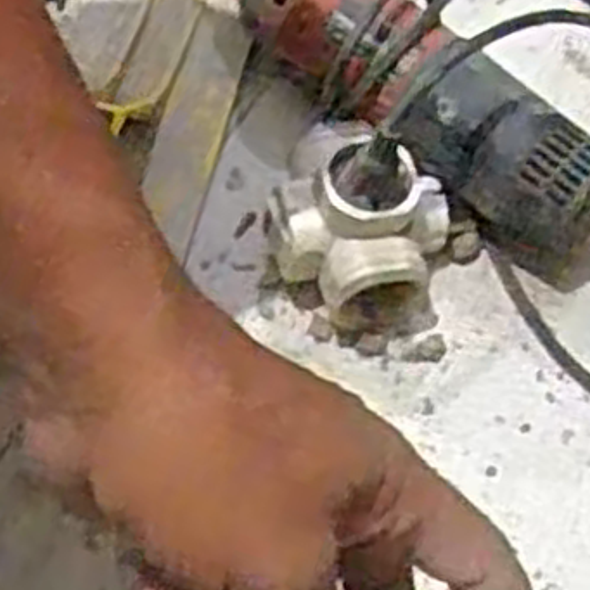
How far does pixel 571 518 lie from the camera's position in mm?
544

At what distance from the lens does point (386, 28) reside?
0.570 m

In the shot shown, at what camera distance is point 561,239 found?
572 mm

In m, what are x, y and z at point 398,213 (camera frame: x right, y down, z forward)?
(0.046, -0.036, 0.547)

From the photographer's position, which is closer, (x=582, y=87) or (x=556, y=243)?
(x=556, y=243)

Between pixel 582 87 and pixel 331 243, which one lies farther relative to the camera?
pixel 582 87

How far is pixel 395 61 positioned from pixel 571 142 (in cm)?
9.2

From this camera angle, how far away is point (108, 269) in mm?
296

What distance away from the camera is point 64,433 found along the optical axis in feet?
1.038

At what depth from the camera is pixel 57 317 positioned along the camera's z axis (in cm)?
30.1

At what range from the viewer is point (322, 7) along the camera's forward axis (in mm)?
588

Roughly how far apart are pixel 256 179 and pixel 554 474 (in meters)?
0.202

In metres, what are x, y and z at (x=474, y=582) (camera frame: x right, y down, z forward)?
(0.052, 0.083, 0.365)

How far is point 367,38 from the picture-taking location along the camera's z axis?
0.576 m

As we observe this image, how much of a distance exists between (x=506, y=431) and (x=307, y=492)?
275mm

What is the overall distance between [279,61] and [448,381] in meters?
0.181

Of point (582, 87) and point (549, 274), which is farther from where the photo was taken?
point (582, 87)

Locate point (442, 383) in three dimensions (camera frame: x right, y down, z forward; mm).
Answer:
(68, 40, 574)

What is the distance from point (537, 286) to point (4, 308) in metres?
0.334

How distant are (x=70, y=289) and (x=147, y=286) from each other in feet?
0.059

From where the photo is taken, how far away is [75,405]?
31.2 cm
